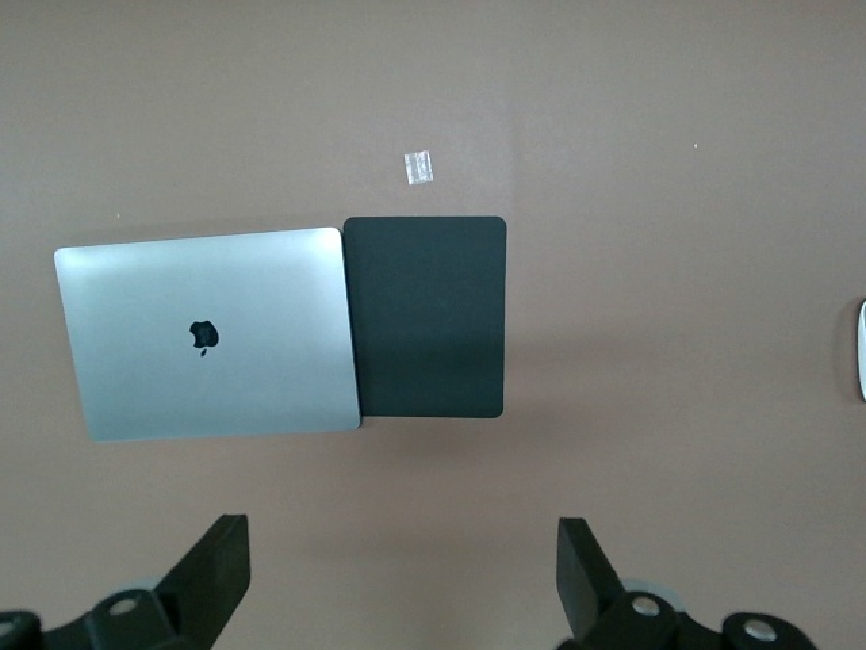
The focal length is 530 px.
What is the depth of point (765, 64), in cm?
47.6
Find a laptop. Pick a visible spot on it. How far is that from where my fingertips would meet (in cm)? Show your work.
Where the fingertips would meet: pixel (404, 529), depth ≈ 16.4 cm
Laptop: pixel (203, 335), depth ≈ 53.6 cm
Forward = object depth − fingertip depth = 53.6 − 16.4 = 37.2 cm
Right of the fingertips ≈ -22.9 cm
Down from the fingertips ≈ -5.8 cm
Distance = √(forward² + right² + down²) = √(37.2² + (-22.9)² + (-5.8)²) = 44.1 cm
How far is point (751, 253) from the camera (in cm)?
50.7
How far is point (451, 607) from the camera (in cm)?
59.2
